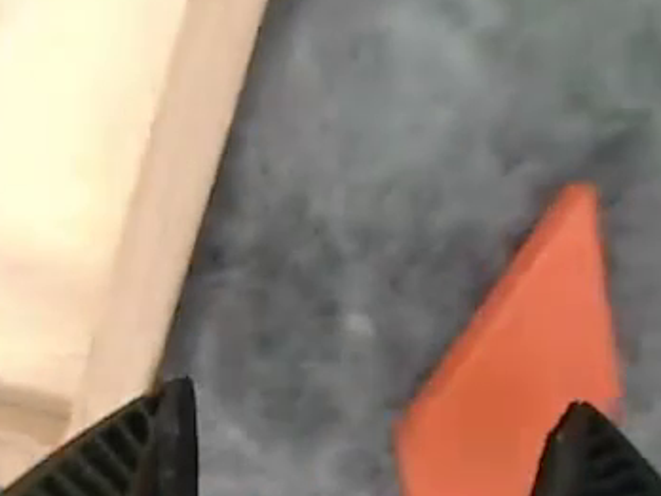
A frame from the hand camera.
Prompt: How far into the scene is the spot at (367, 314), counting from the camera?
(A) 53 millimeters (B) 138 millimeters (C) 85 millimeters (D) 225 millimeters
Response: (B) 138 millimeters

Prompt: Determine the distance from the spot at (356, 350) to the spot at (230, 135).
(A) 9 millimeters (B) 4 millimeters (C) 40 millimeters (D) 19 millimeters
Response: (C) 40 millimeters

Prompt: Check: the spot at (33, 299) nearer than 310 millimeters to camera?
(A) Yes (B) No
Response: (A) Yes

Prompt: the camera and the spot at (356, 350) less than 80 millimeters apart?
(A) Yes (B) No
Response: (B) No

